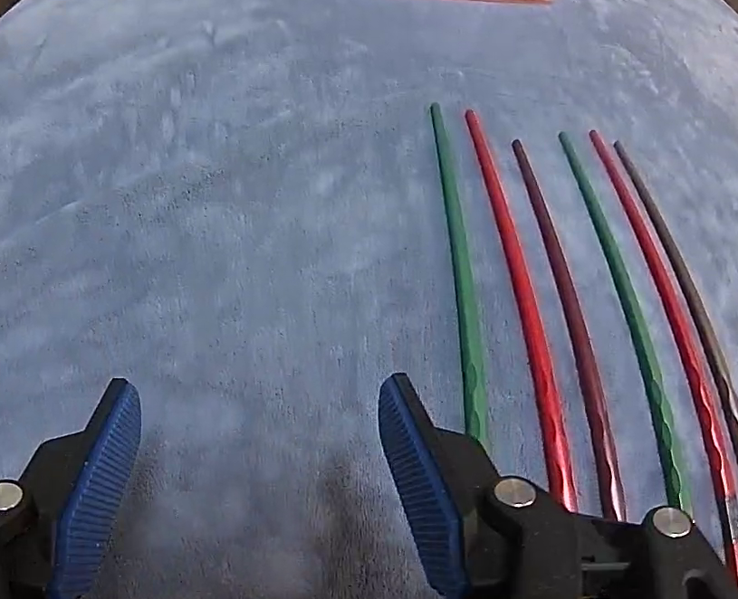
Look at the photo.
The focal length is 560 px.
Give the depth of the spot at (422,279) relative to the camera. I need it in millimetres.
It's 217 mm away.

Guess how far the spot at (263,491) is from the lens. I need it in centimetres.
I'd estimate 16.4 cm.

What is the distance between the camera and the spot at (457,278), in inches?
Estimated at 8.6 in.

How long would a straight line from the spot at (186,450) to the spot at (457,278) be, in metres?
Best guess: 0.119 m.

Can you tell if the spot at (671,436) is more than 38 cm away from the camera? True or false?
False

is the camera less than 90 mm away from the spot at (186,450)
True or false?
False

